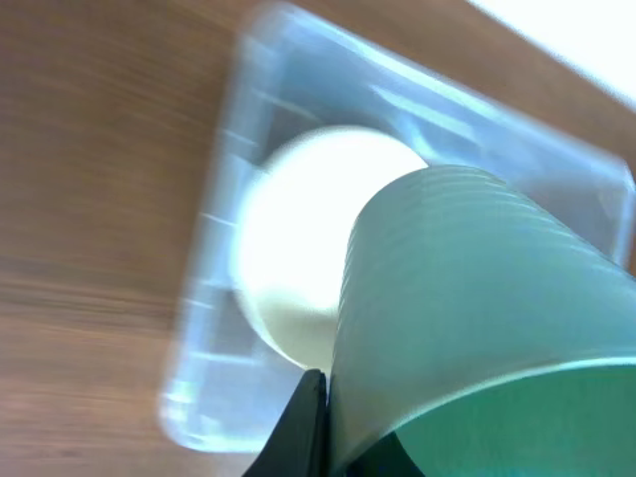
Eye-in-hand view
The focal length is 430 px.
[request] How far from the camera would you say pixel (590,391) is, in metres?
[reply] 0.109 metres.
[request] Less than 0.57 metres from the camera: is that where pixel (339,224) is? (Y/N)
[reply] Y.
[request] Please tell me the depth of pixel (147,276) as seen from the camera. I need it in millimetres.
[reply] 368 millimetres.
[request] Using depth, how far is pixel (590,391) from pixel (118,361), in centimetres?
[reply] 35.3 centimetres.
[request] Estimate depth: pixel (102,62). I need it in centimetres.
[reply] 34.4 centimetres.
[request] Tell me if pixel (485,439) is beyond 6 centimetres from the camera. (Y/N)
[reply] Y.
